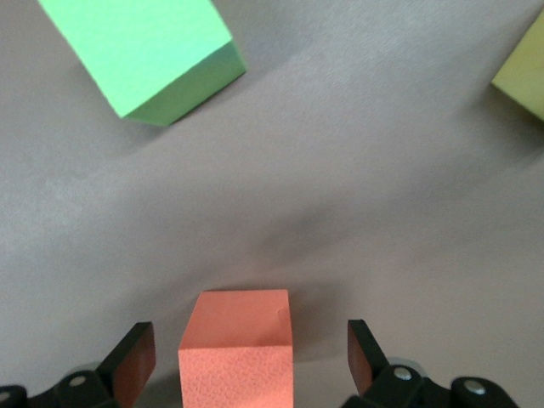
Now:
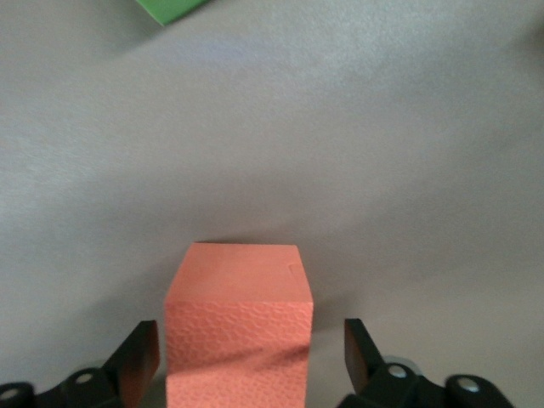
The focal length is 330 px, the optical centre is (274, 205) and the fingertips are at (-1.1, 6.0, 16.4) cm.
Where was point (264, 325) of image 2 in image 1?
[255, 364]
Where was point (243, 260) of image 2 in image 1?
[241, 308]
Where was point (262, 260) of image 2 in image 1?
[257, 306]
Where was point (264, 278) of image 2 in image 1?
[257, 324]
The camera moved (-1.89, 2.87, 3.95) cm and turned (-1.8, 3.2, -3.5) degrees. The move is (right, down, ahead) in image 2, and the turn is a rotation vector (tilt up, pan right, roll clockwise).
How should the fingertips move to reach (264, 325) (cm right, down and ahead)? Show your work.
Same point in image 1: (255, 364)
Lens distortion: small
With the camera's turn undone = (255, 364) rotated by (1.8, -3.2, 3.5) degrees = (228, 350)
Disparity in x = 228 - 264 = -36 px
Pixels from centre = 228 - 274 = -46 px
Depth = (focal length * move right - pixels from centre * move ahead) / disparity = (330 * (-1.89) - (-46) * 3.95) / (-36) = (-623.7 - (-181.7)) / (-36) = -442 / (-36) = 12.3 cm
Right of the camera = (x - centre x) * depth / focal length = (264 - 274) * 12.3 / 330 = -0.4 cm
Down from the camera = (y - centre y) * depth / focal length = (325 - 205) * 12.3 / 330 = 4.5 cm
Offset = (right, down, depth) - fingertips = (-0.4, 4.5, 12.3) - (-1.1, 6.0, 16.4) = (0.7, -1.5, -4.1) cm
Between the fingers? no
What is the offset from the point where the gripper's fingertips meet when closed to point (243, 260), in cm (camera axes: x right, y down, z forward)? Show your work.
Same point in image 1: (241, 308)
Lens distortion: small
With the camera's turn undone = (241, 308) rotated by (1.8, -3.2, 3.5) degrees = (217, 295)
Disparity in y = 295 - 260 = 35 px
Pixels from centre = 295 - 205 = 90 px
Depth = (focal length * move down - pixels from centre * move ahead) / disparity = (330 * 2.87 - 90 * 3.95) / 35 = (947.1 - 355.5) / 35 = 591.6 / 35 = 16.9 cm
Right of the camera = (x - centre x) * depth / focal length = (243 - 274) * 16.9 / 330 = -1.6 cm
Down from the camera = (y - centre y) * depth / focal length = (260 - 205) * 16.9 / 330 = 2.8 cm
Offset = (right, down, depth) - fingertips = (-1.6, 2.8, 16.9) - (-1.1, 6.0, 16.4) = (-0.5, -3.2, 0.5) cm
Between the fingers? no
